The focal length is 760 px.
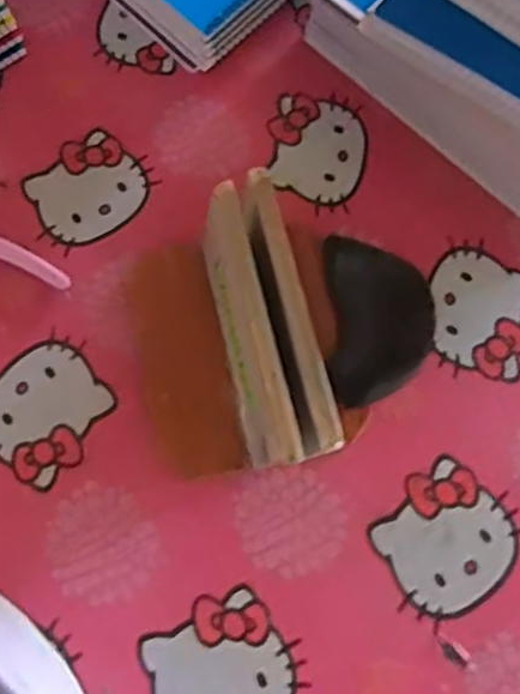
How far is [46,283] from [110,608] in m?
0.200

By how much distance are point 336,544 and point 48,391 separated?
0.200 meters

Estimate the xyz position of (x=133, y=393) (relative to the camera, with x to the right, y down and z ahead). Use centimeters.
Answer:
(-8.2, 2.7, 49.4)

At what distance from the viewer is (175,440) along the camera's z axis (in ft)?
1.615

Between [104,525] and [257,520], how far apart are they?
92 millimetres

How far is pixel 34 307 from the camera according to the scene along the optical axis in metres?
0.502

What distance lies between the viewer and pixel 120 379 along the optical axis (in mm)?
494

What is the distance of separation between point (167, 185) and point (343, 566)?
26.5 centimetres

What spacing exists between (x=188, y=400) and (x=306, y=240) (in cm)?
13.1

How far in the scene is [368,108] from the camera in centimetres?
54.6

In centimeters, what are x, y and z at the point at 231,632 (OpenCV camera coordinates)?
(-1.9, 15.9, 48.5)

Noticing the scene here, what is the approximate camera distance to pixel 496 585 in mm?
502

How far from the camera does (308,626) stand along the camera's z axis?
48.9cm

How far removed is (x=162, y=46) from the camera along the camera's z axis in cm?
53.7

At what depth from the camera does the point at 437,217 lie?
53.7 cm

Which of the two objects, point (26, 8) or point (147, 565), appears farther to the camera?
point (26, 8)

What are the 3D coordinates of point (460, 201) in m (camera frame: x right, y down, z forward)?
(0.140, -0.105, 0.540)

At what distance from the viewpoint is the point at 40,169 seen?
0.515m

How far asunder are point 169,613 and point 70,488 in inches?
3.61
